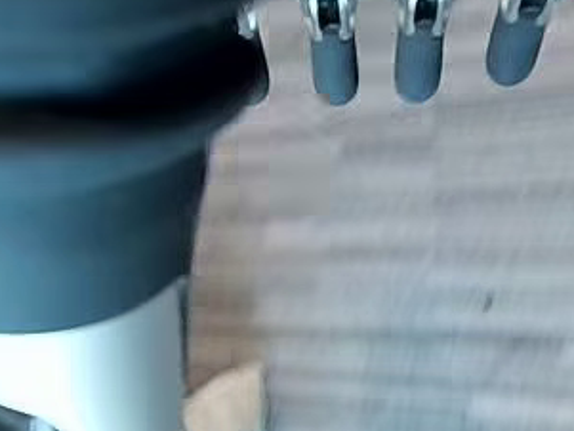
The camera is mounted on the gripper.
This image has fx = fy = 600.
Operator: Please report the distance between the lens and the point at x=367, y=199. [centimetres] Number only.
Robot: 72.4
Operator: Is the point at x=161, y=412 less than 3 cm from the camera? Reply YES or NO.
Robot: NO.
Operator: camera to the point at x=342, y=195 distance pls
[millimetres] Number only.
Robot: 741
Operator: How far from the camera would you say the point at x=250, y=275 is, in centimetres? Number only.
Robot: 76.6
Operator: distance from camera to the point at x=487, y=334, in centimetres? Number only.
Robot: 61.6
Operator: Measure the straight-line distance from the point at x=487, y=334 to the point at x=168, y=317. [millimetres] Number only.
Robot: 606
